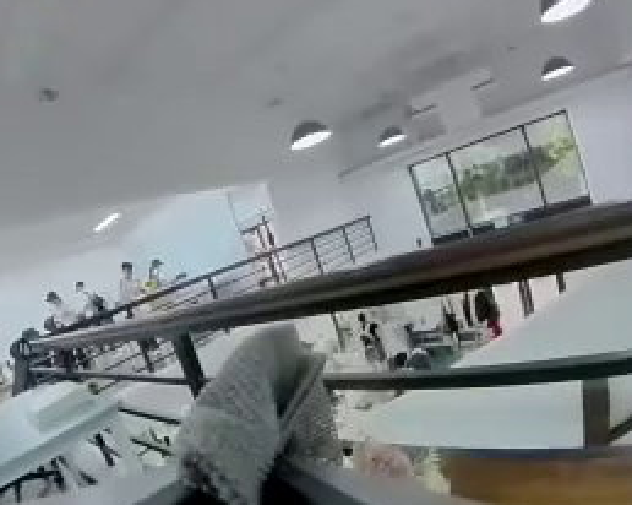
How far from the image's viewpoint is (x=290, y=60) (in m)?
4.241

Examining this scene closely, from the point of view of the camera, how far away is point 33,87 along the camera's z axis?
2.577 metres

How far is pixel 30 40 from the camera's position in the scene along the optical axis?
2228 mm

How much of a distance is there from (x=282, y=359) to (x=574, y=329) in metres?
2.015

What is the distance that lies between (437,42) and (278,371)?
18.653 feet

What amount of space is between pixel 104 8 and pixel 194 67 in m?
1.326

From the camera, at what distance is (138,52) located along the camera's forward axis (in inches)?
121.22

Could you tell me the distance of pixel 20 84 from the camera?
2484 millimetres

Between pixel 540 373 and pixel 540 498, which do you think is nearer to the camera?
pixel 540 498

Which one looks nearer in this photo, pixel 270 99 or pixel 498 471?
pixel 498 471

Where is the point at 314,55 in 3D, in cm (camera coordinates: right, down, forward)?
(4.6, -240.8, 430.5)

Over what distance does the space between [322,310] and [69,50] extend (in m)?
3.390

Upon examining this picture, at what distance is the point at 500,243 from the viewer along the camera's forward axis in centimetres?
52.5

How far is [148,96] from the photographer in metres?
3.568

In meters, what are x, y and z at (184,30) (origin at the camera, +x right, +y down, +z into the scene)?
(-1.170, -2.149, 3.115)

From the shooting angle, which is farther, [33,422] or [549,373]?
[33,422]

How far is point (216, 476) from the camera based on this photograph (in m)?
0.075

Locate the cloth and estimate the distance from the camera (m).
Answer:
[251,403], 0.096 m
